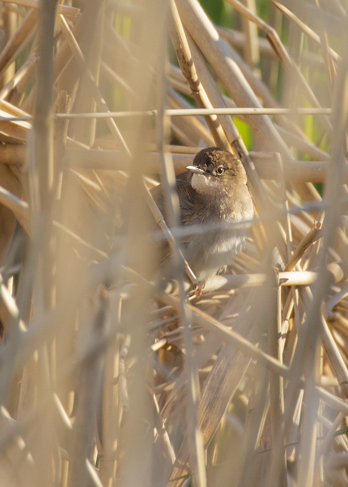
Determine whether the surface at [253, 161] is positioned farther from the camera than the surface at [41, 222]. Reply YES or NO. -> YES
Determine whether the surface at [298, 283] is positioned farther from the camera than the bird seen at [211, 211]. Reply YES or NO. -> NO
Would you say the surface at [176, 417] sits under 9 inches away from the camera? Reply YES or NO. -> NO
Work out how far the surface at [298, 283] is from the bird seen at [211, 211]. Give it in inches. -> 3.6 inches
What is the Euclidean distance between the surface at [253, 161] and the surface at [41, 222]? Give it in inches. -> 7.1 inches
